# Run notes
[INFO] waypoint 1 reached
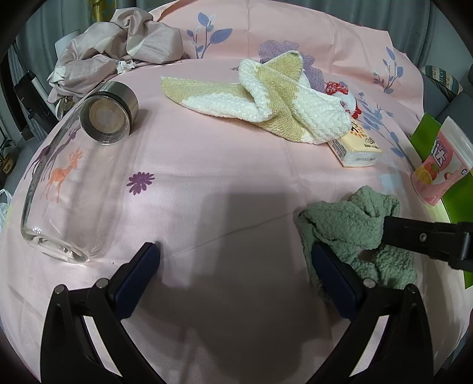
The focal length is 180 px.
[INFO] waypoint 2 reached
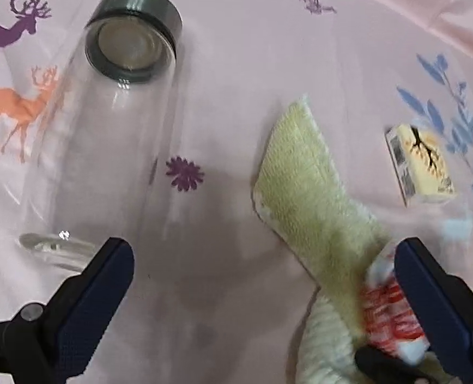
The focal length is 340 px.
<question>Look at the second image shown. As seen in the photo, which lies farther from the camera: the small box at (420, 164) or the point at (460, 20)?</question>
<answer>The point at (460, 20).</answer>
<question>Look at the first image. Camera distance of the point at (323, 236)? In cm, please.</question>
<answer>~10.1 centimetres.</answer>
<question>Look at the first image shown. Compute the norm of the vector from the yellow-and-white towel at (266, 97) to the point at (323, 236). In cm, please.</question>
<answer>~12.5 centimetres.</answer>
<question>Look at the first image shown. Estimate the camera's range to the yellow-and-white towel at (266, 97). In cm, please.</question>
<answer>~14.6 centimetres.</answer>
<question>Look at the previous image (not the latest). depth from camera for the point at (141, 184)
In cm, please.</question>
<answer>~13.0 centimetres.</answer>
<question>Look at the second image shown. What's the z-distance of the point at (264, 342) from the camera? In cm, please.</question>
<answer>~17.7 centimetres.</answer>
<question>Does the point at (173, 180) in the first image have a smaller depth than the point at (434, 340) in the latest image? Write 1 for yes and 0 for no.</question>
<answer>0</answer>
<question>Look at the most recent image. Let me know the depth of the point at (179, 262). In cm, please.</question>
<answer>~18.4 centimetres.</answer>
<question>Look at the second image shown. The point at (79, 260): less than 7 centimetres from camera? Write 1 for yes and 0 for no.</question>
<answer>0</answer>
